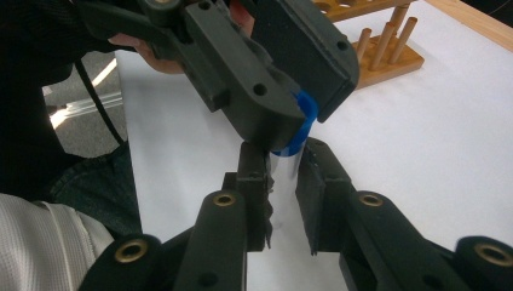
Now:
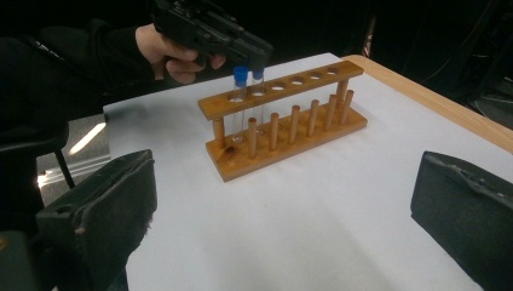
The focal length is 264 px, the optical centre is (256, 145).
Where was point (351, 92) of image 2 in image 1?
[413, 21]
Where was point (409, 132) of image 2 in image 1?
[475, 77]
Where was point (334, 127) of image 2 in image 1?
[382, 67]
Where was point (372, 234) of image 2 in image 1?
[419, 196]
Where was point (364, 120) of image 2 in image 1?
[420, 60]
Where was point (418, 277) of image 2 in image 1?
hidden
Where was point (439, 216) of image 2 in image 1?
on the gripper
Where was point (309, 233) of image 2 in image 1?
hidden
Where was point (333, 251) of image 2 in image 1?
hidden
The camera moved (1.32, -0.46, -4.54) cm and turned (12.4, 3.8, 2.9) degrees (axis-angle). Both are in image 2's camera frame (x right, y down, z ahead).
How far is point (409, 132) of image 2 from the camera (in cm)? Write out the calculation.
Match in image 1: (475, 77)
Lens distortion: small
With the camera's turn undone = (475, 77) rotated by (-12.4, -3.8, -2.9) degrees = (438, 128)
Disparity in x = 438 − 409 = 29 px
Pixels from centre = 438 − 256 = 182 px
Depth = (focal length × move right − pixels from centre × move ahead) / disparity = (264 × 1.32 − 182 × (-4.54)) / 29 = (348.48 − (-826.28)) / 29 = 1174.76 / 29 = 40.5 cm
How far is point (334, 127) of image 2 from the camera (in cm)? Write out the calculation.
Match in image 1: (382, 67)
Lens distortion: small
With the camera's turn undone = (382, 67) rotated by (-12.4, -3.8, -2.9) degrees = (354, 122)
Disparity in x = 354 − 334 = 20 px
Pixels from centre = 354 − 256 = 98 px
Depth = (focal length × move right − pixels from centre × move ahead) / disparity = (264 × 1.32 − 98 × (-4.54)) / 20 = (348.48 − (-444.92)) / 20 = 793.4 / 20 = 39.7 cm
